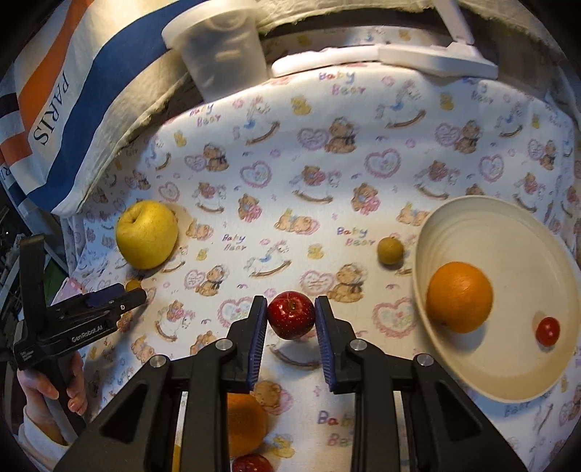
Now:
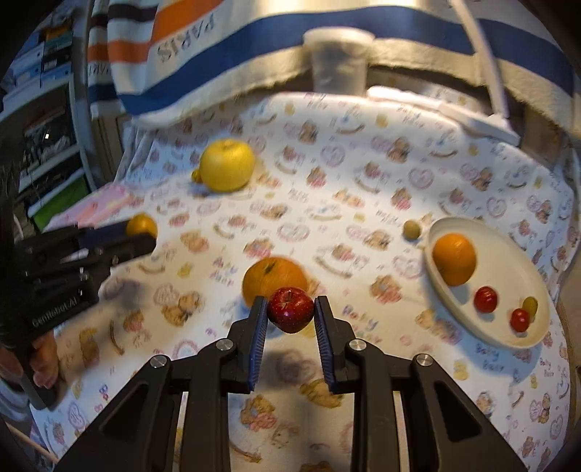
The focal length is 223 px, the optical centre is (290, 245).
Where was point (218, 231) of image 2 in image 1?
[160, 332]
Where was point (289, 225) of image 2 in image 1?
[230, 300]
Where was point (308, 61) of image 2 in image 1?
[183, 66]
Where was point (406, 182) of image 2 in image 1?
[365, 174]
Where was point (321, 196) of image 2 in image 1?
[262, 232]
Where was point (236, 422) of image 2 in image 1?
out of view
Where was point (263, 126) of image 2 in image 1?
[164, 169]
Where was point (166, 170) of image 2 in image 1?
[106, 246]
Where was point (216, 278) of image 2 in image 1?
hidden
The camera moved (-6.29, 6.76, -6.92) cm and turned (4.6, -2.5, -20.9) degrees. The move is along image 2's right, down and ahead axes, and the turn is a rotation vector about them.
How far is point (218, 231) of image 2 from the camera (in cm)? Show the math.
In image 1: (160, 332)
Lens distortion: too large to triangulate
Estimated depth ≈ 25.5 cm
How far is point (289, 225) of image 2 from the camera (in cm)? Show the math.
In image 1: (230, 300)
Lens distortion: small
Corrected for the turn = (230, 300) rotated by (-4.6, 2.5, 20.9) degrees = (220, 294)
Shift in x = 220 - 289 = -69 px
Pixels from centre = 220 - 290 = -70 px
Depth = (focal length · move right - pixels from centre · move ahead) / shift = (223 · (-6.29) - (-70) · (-6.92)) / (-69) = (-1402.67 - 484.4) / (-69) = -1887.07 / (-69) = 27.3 cm
